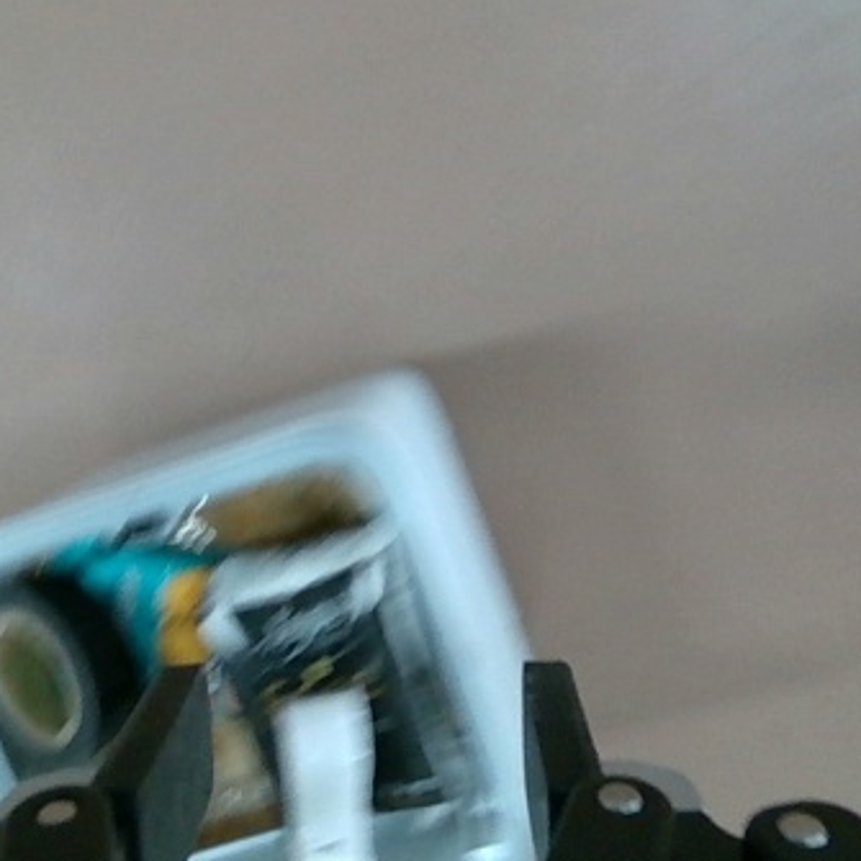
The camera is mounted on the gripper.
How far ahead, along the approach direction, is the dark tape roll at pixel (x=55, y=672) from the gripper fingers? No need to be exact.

11 cm

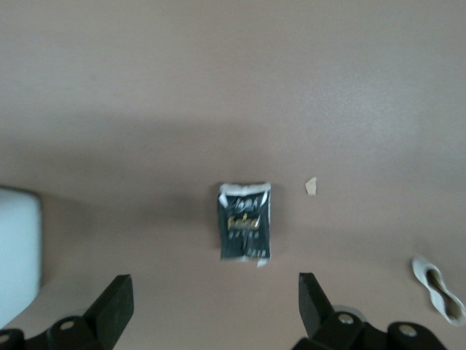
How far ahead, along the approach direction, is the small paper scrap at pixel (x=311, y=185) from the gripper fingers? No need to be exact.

13 cm

